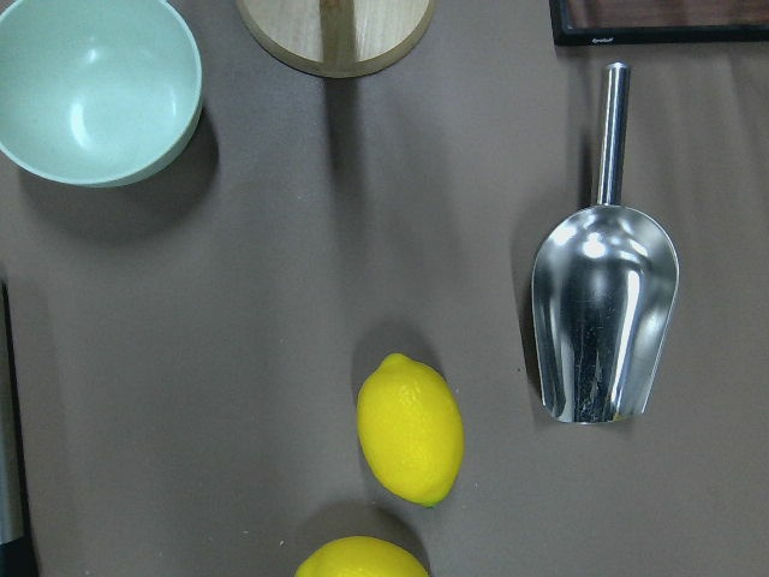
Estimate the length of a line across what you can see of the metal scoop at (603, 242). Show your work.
Physical size ≈ 8.2 cm
Opposite edges: (543, 242), (671, 242)
Size in the image = 671 - 543 = 128 px
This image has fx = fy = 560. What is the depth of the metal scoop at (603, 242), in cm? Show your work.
Distance from the camera = focal length × physical size / size in the image = 560 × 8.2 / 128 = 35.9 cm
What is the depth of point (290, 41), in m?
0.398
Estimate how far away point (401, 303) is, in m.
0.389
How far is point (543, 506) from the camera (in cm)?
37.8
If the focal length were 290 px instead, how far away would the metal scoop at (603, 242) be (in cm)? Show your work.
Distance from the camera = focal length × physical size / size in the image = 290 × 8.2 / 128 = 18.6 cm
